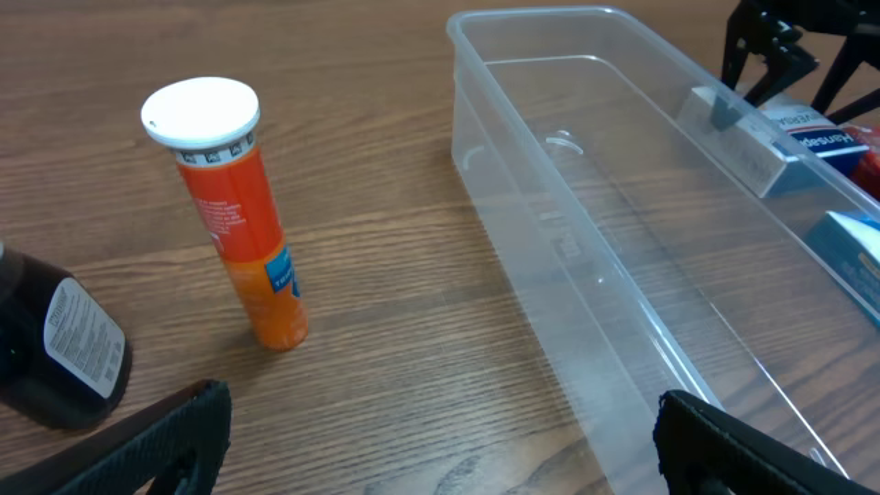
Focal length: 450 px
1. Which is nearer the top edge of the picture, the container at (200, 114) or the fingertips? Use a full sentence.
The container at (200, 114) is closer to the top edge than the fingertips.
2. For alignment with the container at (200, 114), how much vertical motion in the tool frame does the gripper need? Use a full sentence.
In the gripper's frame, the container at (200, 114) sits relative to its pointing line, up or down, at 0.050 meters up.
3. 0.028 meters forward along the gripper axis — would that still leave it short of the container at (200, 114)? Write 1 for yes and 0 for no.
1
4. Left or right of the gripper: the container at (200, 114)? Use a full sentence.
In this image, the container at (200, 114) sits on the gripper's left.
